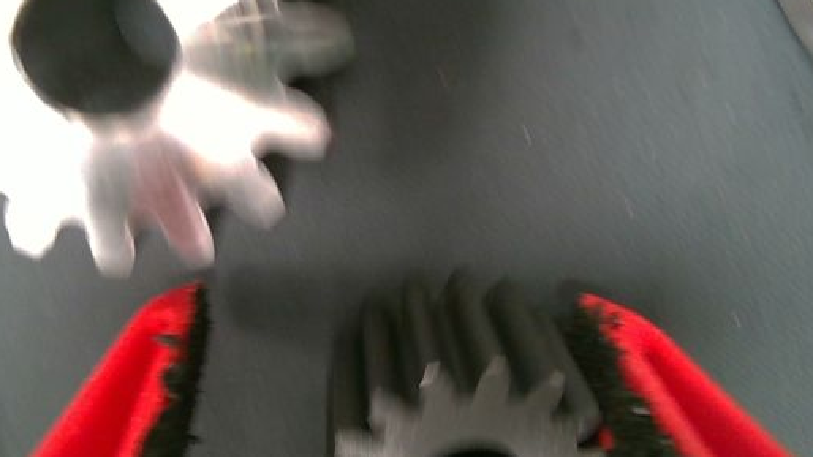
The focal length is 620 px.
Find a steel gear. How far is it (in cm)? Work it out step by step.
Location: (464, 408)
Endpoints: (329, 411), (598, 411)
Span in pixels = 598 - 329 = 269 px
Real span ≈ 3.6 cm
Depth = focal length × real span / span in pixels = 620 × 3.6 / 269 = 8.3 cm
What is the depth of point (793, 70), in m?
0.093
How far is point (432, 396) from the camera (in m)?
0.082
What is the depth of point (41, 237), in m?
0.069
